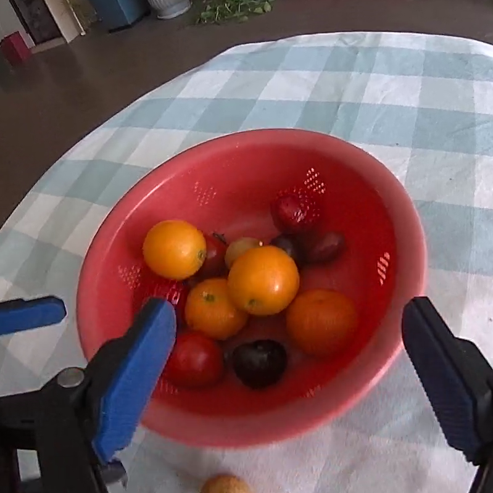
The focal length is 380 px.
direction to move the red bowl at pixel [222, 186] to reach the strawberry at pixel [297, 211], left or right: right
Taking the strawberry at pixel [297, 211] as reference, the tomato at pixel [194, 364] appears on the left side in the photo.
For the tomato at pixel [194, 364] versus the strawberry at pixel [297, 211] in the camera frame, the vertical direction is down.
